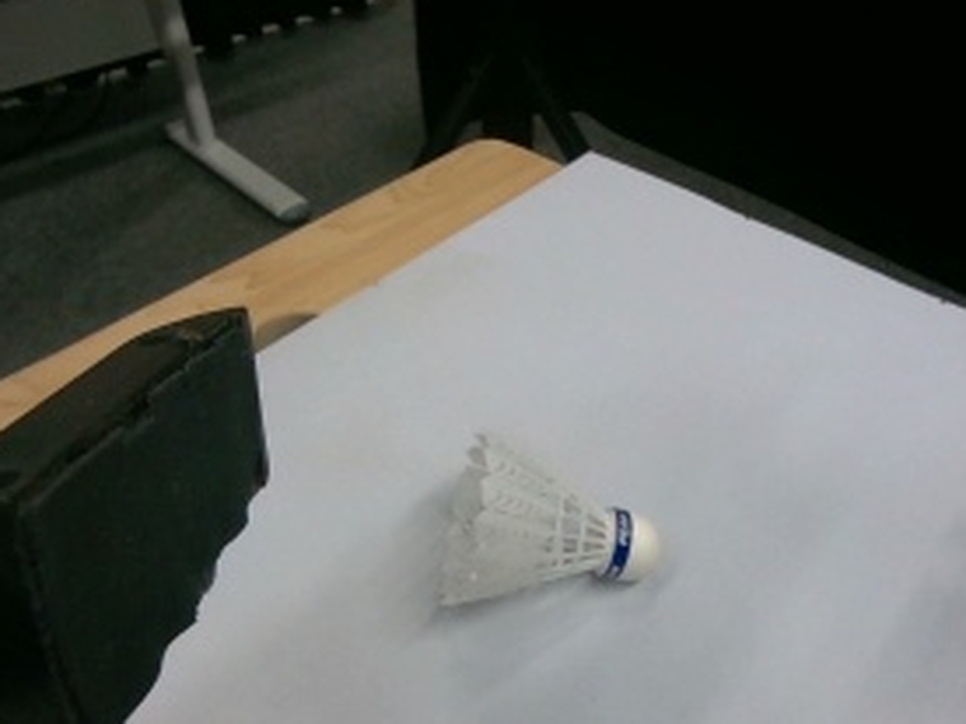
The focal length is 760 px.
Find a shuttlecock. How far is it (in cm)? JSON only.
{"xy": [537, 529], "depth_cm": 26.0}
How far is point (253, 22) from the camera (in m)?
2.180
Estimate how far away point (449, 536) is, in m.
0.299
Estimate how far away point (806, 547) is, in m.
0.307
